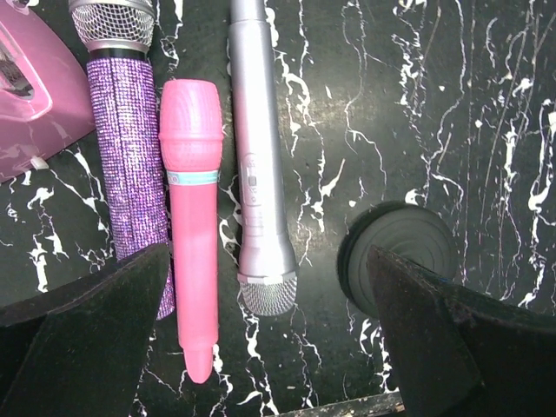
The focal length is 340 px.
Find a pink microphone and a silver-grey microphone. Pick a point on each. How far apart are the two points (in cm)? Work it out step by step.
Pink microphone: pixel (192, 136), depth ≈ 22.5 cm
Silver-grey microphone: pixel (267, 275), depth ≈ 24.7 cm
Offset in the image plane ≈ 10.8 cm
Depth offset = 24.7 − 22.5 = 2.2 cm
Straight-line distance = √(offset in the image plane² + depth offset²) = √(10.8² + 2.2²) = 11.0 cm
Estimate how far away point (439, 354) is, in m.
0.089
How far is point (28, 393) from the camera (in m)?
0.065
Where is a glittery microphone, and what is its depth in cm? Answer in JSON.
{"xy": [115, 29], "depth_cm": 20.6}
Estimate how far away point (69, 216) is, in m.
0.262
